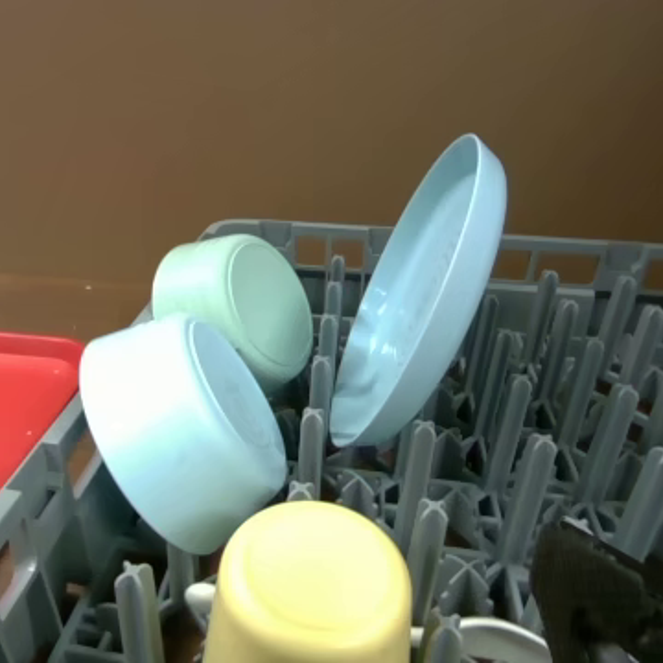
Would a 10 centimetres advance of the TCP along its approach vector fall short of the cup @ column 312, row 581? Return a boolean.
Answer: false
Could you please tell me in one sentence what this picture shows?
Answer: The picture shows pastel-coloured dishes resting in a grey plastic dish rack with upright pegs, against a brown background.
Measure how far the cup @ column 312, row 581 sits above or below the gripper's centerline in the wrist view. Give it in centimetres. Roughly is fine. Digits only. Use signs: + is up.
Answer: -6
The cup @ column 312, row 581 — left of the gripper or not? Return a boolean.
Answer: false
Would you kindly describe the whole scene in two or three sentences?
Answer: A grey rack full of upright pegs holds a light blue plate or shallow dish standing on its edge, with a pale green and a pale blue bowl-like container tilted to its left. A yellow cup-like container sits upside down at the front, with part of a white item visible beneath it. A red object lies at the left edge, a dark object is at the lower right, and the background is plain brown.
